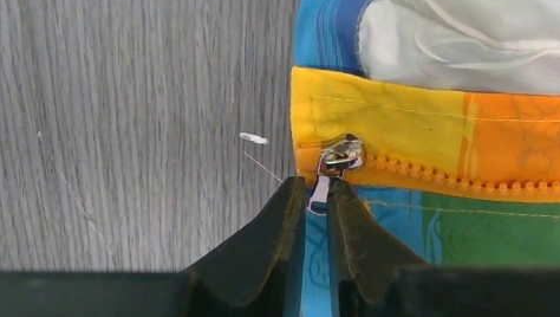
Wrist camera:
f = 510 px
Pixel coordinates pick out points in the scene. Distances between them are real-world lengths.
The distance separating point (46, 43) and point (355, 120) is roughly 9.0 cm.
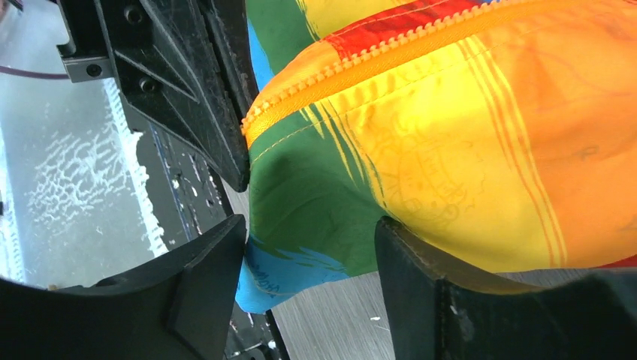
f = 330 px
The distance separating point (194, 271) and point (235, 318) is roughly 27.4 cm.
